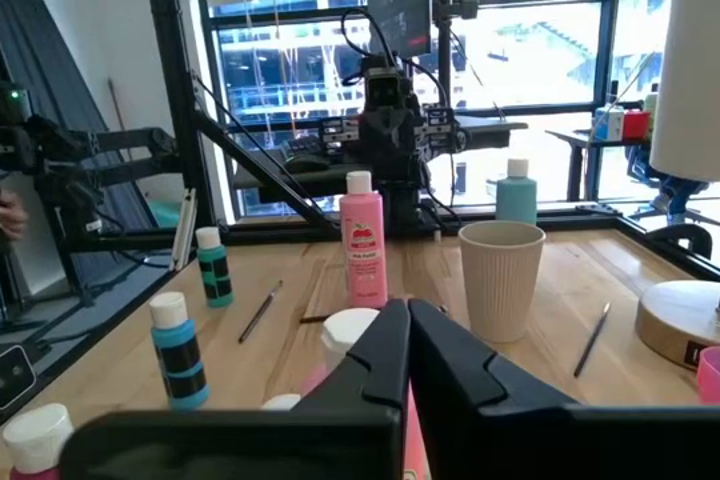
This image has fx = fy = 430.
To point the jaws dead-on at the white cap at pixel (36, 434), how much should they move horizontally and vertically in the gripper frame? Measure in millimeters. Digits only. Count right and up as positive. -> (-178, -109)
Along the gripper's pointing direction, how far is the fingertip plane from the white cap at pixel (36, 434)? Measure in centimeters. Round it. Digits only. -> 7
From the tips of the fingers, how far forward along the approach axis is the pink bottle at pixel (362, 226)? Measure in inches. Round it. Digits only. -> 14
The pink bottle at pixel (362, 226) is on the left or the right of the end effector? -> left
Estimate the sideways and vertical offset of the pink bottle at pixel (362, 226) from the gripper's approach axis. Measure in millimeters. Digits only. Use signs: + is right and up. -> (-24, -99)
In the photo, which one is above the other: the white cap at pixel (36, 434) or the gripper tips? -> the gripper tips
